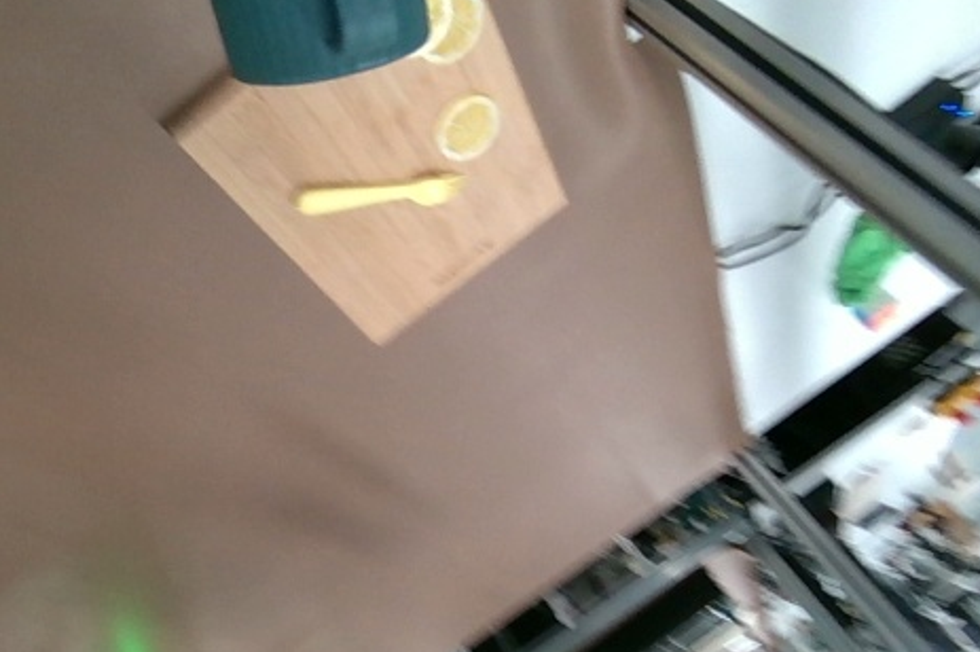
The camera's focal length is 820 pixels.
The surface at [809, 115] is 21 cm above the work surface.
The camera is 53 cm above the work surface.
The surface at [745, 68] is 15 cm above the work surface.
